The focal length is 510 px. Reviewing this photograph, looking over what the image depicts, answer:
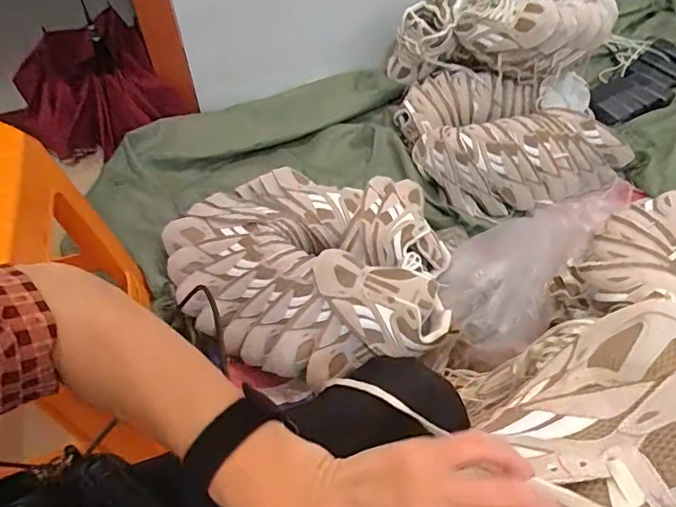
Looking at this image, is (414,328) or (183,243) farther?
(183,243)

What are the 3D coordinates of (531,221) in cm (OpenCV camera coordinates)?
(40.1, -6.7, 104.9)

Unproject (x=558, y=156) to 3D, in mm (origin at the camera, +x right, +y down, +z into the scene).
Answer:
(479, -211, 1097)

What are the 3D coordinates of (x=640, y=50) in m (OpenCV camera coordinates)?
(0.878, -0.589, 1.463)

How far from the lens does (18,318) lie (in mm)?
290

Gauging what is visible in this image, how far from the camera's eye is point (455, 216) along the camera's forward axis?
1.107 m

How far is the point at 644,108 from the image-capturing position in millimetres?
1316

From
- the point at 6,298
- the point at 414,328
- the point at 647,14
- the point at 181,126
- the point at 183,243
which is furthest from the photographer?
the point at 647,14

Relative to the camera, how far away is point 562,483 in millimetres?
263

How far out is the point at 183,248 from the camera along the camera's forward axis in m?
0.950

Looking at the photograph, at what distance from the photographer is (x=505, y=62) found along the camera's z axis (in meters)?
1.133

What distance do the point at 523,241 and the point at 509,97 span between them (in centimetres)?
41.6

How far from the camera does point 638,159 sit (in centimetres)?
117.8

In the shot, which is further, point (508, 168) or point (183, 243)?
point (508, 168)

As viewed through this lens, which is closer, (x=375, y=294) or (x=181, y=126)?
(x=375, y=294)

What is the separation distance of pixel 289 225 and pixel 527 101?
0.680 meters

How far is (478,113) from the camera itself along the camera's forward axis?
47.96 inches

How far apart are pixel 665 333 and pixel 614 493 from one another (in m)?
0.132

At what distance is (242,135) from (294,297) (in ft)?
1.836

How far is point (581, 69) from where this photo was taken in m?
1.421

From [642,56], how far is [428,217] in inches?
34.92

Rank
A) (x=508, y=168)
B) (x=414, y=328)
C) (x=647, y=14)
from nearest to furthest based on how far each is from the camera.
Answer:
(x=414, y=328) < (x=508, y=168) < (x=647, y=14)

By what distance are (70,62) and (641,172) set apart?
4.430 feet
